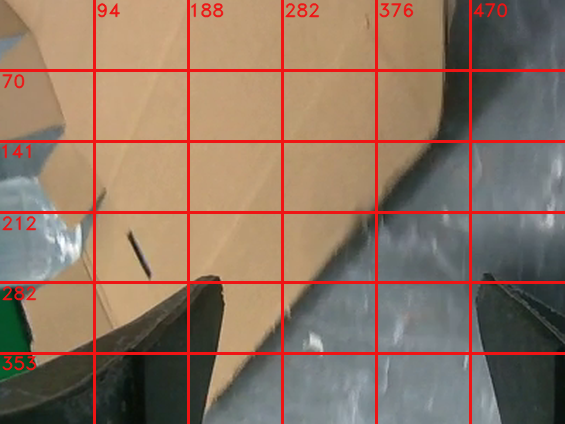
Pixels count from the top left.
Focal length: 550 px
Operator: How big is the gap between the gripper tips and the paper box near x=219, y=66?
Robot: Looks like 4.9 inches.
